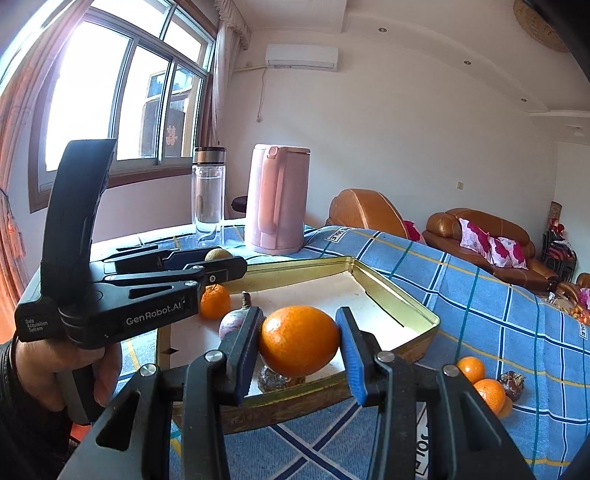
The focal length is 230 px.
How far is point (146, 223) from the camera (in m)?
1.309
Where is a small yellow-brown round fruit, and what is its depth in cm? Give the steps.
Pixel: (216, 254)
Endpoints: (205, 255), (229, 252)
Apparent span = sqrt((229 - 205)^2 + (255 - 252)^2) = 24 px
True span ≈ 2.0 cm
Depth = focal length * true span / apparent span = 230 * 2.0 / 24 = 19.2 cm
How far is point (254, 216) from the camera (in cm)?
46.2
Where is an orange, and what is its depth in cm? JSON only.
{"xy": [299, 339], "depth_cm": 9.2}
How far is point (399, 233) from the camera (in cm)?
119.8
